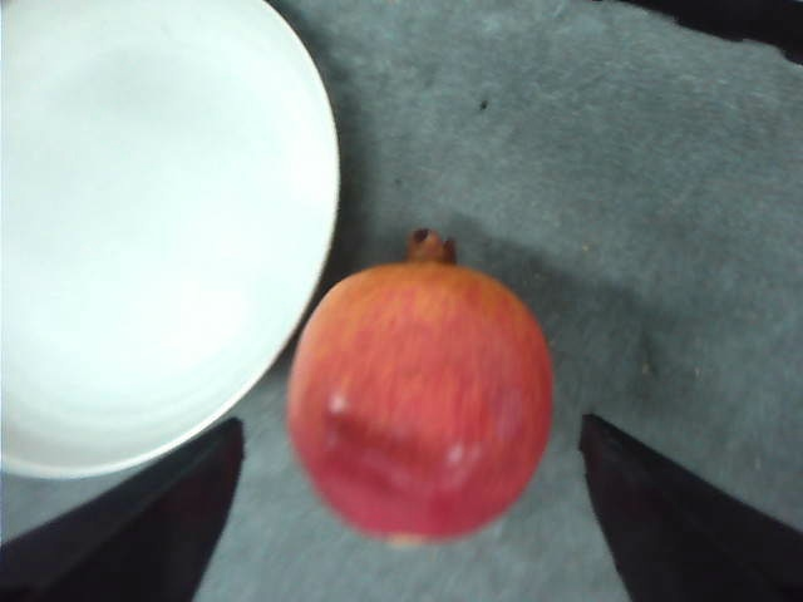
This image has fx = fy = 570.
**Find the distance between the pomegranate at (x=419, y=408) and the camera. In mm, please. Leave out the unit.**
132

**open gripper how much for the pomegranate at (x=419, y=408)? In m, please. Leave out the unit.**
0.072

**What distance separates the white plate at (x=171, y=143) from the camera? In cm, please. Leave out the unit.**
23.7

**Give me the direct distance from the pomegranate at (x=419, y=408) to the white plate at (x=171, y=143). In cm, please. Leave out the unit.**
17.2

